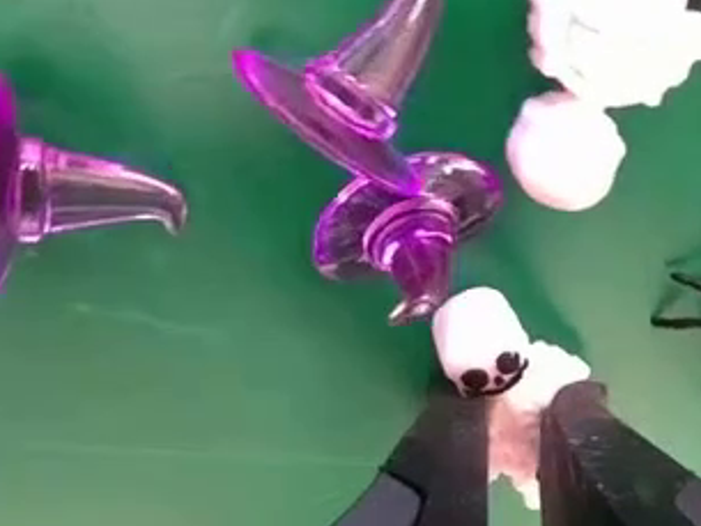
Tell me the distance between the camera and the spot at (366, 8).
3.1 inches
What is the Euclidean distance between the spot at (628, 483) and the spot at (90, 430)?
2.8 inches
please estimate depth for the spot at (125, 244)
3.6 inches
